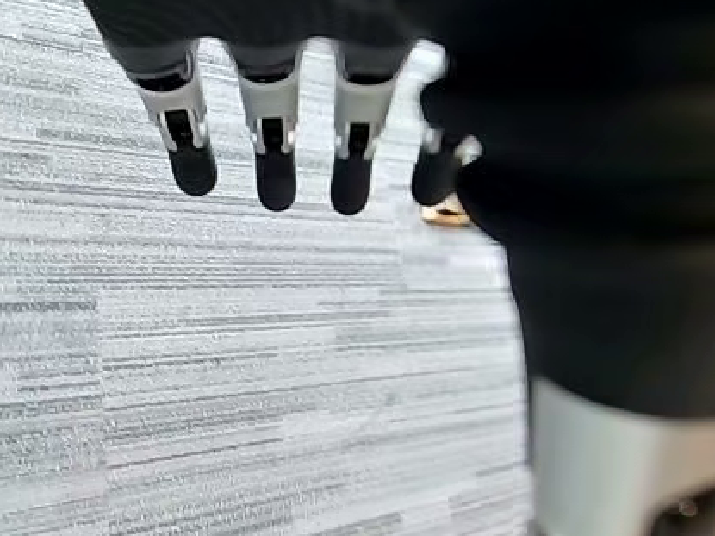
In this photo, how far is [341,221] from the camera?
2.365 feet

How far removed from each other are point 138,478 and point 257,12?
1.791 ft

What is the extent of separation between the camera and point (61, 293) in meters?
0.525

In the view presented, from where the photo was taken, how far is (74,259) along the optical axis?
53.9cm

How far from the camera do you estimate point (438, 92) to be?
0.066 metres

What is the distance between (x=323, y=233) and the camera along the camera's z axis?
2.295 ft

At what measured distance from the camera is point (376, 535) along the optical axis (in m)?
0.644

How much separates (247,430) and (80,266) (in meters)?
0.244

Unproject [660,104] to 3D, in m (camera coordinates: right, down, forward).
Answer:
(0.027, -0.014, 0.048)

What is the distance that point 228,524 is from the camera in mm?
560

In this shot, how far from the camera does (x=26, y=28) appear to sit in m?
0.561

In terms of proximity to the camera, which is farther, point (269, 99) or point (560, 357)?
point (269, 99)

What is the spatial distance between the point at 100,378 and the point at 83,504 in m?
0.116

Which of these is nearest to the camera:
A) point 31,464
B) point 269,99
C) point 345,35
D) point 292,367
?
point 345,35

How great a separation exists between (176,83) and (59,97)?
52.8 centimetres

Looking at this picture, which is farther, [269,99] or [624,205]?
[269,99]

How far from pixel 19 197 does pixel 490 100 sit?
0.581 meters

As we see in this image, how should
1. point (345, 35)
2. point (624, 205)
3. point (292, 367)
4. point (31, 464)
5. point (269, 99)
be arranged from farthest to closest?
point (292, 367)
point (31, 464)
point (269, 99)
point (345, 35)
point (624, 205)

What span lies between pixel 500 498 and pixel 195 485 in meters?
0.442

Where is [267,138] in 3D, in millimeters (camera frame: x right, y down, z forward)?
(-28, -40, 168)

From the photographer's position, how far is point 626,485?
0.064 meters

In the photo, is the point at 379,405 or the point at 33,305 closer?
the point at 33,305

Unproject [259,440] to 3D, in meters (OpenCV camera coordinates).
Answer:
(-0.110, 0.193, 0.596)
